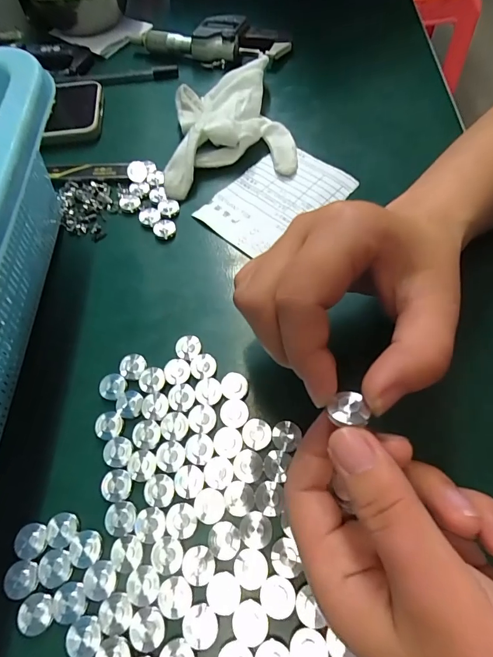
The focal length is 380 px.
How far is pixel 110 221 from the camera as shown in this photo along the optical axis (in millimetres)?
277

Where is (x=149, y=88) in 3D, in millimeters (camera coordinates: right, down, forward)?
(-94, -233, 352)

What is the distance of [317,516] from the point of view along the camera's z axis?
14.3cm

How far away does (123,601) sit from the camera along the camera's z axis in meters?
0.170

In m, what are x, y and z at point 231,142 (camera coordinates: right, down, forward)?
(-0.012, -0.143, 0.284)

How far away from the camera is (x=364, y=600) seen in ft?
0.403

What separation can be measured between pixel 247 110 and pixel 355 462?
269 mm

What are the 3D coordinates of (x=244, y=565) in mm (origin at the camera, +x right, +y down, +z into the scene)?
(-1, 107, 175)

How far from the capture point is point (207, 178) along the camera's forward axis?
0.289 meters

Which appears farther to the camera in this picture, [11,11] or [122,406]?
[11,11]

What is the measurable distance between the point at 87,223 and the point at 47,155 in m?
0.085

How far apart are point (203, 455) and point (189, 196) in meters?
0.188

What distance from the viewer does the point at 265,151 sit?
29.7 cm

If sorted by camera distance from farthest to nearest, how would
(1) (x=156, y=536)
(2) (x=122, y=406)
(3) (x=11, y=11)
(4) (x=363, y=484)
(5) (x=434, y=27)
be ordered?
(5) (x=434, y=27) > (3) (x=11, y=11) > (2) (x=122, y=406) > (1) (x=156, y=536) > (4) (x=363, y=484)

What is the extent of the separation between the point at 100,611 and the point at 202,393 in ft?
0.351

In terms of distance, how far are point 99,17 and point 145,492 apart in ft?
1.555

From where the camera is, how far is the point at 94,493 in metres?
0.191

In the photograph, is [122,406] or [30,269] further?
[30,269]

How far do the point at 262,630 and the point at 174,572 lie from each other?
1.72 inches

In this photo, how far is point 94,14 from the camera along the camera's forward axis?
1.254ft

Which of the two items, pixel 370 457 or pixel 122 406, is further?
pixel 122 406

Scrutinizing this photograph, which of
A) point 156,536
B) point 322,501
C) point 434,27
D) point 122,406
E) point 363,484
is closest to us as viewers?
point 363,484

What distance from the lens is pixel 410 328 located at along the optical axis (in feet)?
0.469
